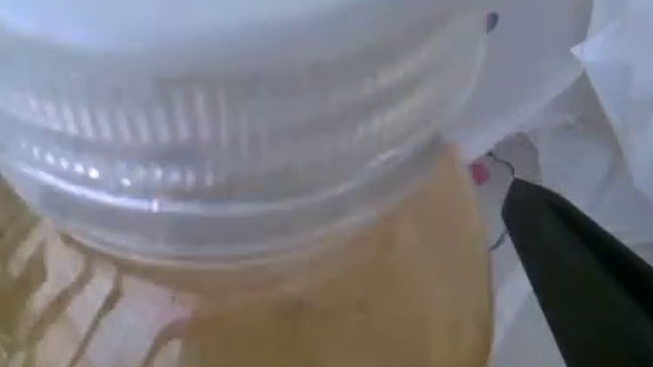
Prompt: What distance separates pixel (607, 156) from the camera? I need it in mm.
Response: 256 mm

Prompt: What distance separates pixel (586, 193) from the camera? I need it in mm.
Response: 246 mm

Prompt: What distance separates pixel (579, 56) from the camera? I need it in mm.
Response: 252 mm

Prompt: What distance separates pixel (581, 352) from the camera? I need it in mm.
Response: 98 mm

Prompt: What distance separates pixel (601, 160) from the camera? I need it in mm.
Response: 255 mm

Prompt: What distance separates pixel (605, 295) from the camera? I need it in mm.
Response: 93 mm

Prompt: depth from camera for pixel (634, 355)
I need it in mm.
Response: 86 mm

